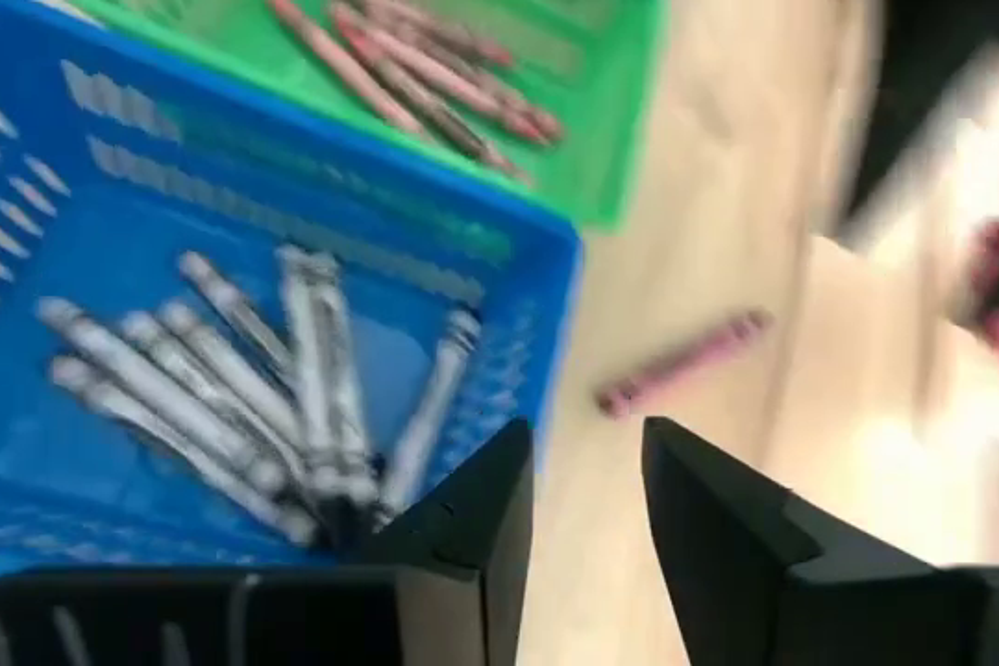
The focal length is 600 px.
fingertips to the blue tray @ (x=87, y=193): 166 millimeters.
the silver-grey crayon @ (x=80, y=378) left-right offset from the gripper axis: Left 131 millimeters.
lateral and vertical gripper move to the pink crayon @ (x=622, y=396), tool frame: Right 20 millimeters, down 42 millimeters.
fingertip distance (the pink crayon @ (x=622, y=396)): 112 millimeters.
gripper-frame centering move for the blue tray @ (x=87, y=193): Left 142 millimeters, up 34 millimeters.
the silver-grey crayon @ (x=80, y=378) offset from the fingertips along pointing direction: 46 millimeters.
